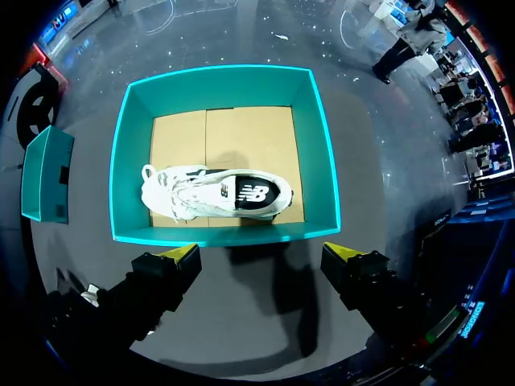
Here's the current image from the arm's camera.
Estimate the distance between the camera and the shoe at pixel [181, 192]. Answer in centimetres.

26.2

Does the shoe at pixel [181, 192] surpass 3 cm in width? (Y/N)

Y

What's the depth of the teal shoebox at pixel [245, 84] in this frame in centimetres?

30.1

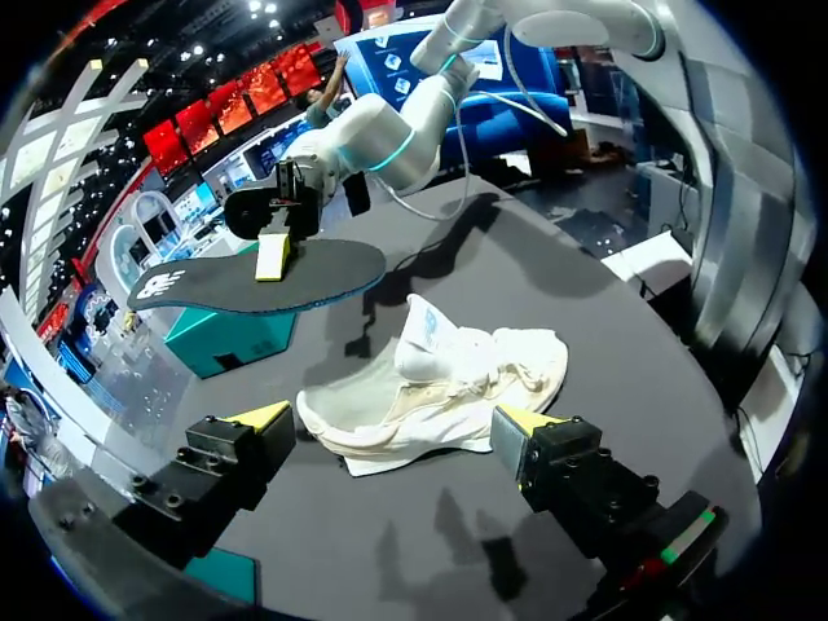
Estimate the distance between the camera and the shoe. Answer in centimetres.

22.0

What's the depth of the dark insole in this frame in centimetres?

20.6

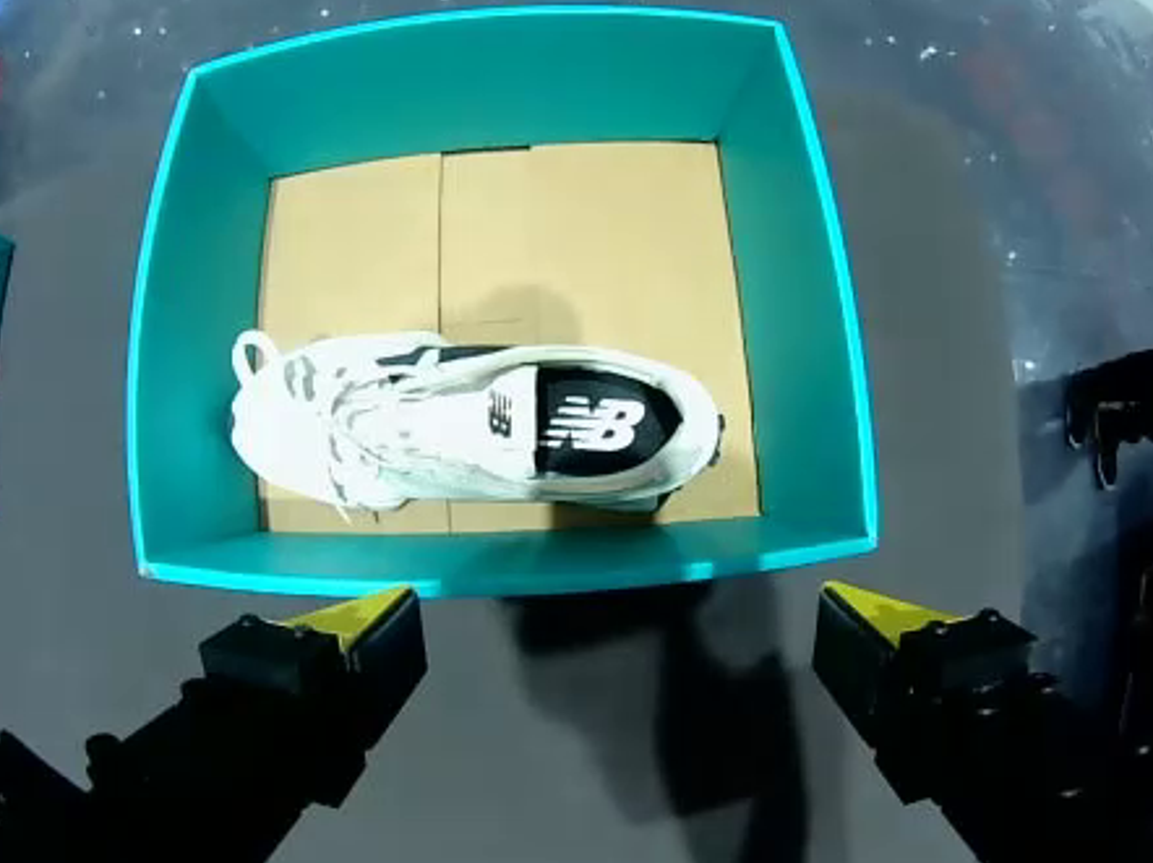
Estimate the distance between the camera and the shoe at pixel [408, 415]. Answer in centimetres.

25.8

What's the depth of the teal shoebox at pixel [551, 71] in this frame in centimetres?

29.9

